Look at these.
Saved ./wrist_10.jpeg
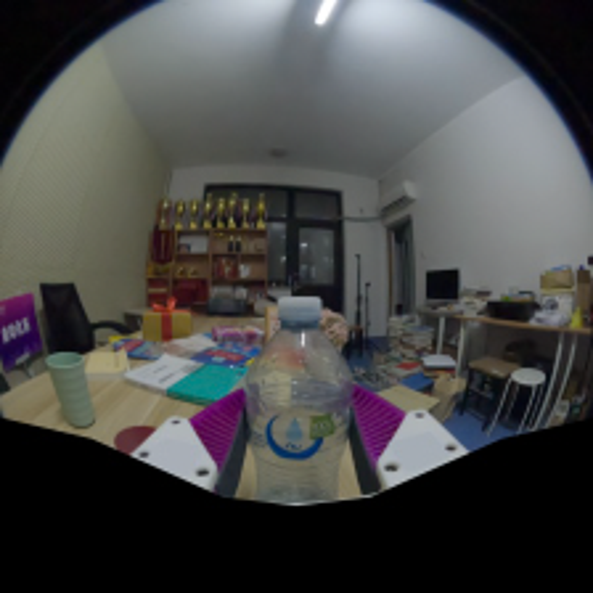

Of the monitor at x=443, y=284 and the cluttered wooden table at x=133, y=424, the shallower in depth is the cluttered wooden table.
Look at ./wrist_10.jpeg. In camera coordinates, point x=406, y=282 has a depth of 3.56 m.
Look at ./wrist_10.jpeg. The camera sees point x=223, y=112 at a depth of 1.95 m.
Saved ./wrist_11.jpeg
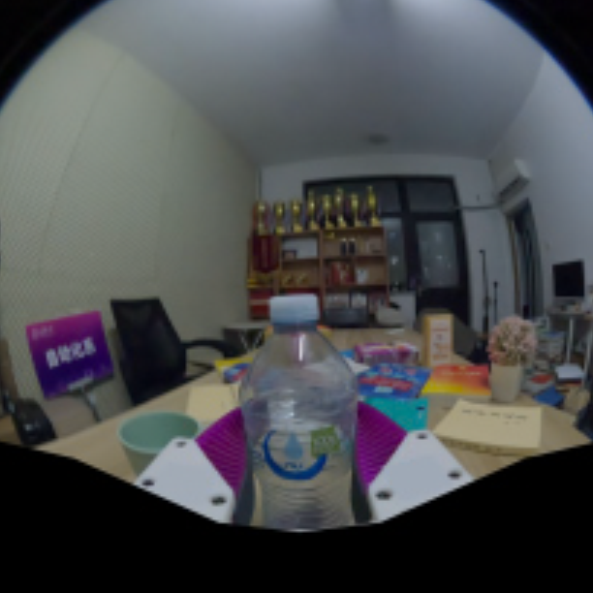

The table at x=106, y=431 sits 0.30 m from the camera.
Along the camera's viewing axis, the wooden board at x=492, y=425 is 0.26 m out.
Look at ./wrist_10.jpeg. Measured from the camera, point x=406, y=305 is 3.56 m away.
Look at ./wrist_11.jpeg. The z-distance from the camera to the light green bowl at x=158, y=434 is 0.20 m.
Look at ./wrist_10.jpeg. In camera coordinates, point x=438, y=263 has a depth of 2.50 m.
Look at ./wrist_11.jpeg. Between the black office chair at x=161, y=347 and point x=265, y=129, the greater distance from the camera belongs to point x=265, y=129.
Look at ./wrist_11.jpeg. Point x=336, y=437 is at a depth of 0.10 m.
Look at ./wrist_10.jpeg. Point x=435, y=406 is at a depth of 0.87 m.
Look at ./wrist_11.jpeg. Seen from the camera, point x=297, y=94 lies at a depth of 1.97 m.
